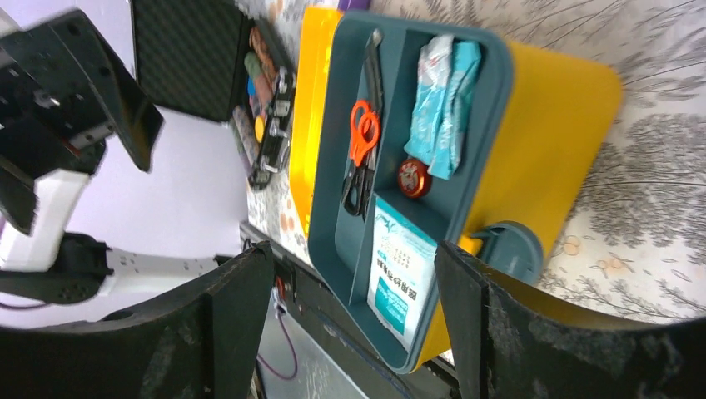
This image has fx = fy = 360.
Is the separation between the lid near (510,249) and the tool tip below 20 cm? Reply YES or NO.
YES
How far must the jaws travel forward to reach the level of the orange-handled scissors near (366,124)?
Looks like 138 mm.
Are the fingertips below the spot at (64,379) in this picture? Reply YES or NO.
NO.
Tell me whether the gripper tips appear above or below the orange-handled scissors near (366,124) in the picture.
The gripper tips appear below the orange-handled scissors near (366,124) in the picture.
